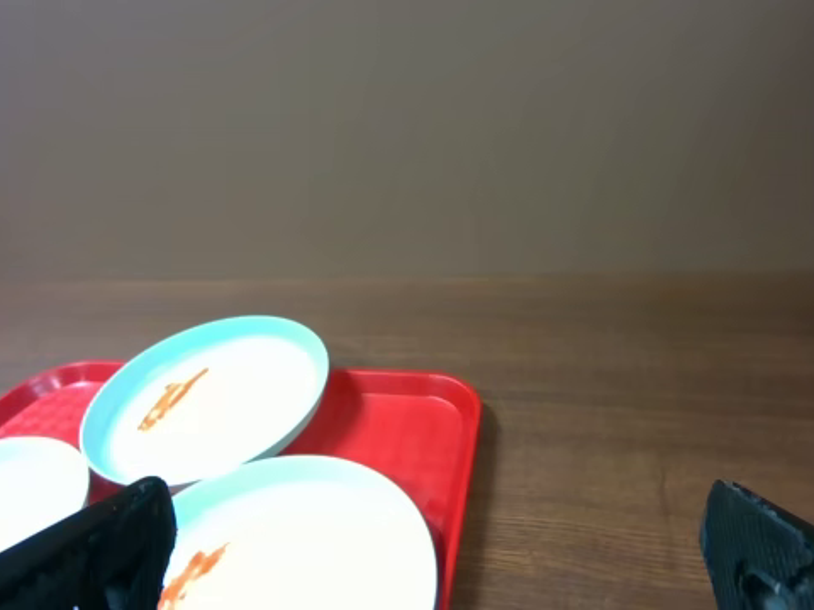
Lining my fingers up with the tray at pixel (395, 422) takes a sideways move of 1.3 inches to the left.
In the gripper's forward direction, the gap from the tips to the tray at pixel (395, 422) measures 10.3 inches.
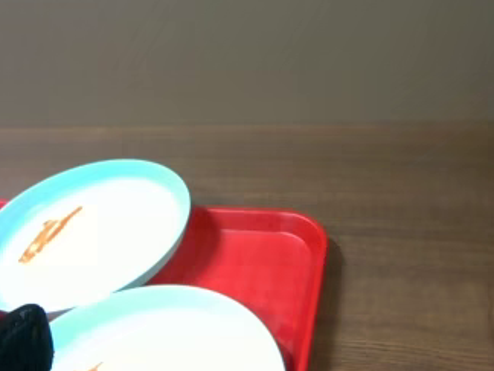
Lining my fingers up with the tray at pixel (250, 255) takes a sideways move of 1.3 inches to the left.
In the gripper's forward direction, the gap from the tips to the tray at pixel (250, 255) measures 10.3 inches.
